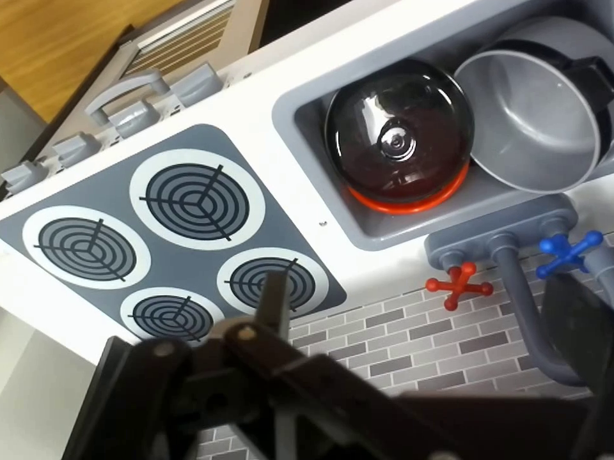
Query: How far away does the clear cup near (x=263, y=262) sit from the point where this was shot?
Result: The camera can't see the clear cup from here.
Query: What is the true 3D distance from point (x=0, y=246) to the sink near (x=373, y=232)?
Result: 361 millimeters
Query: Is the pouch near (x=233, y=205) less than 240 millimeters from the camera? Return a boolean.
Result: I can't tell, because I don't see any pouch.
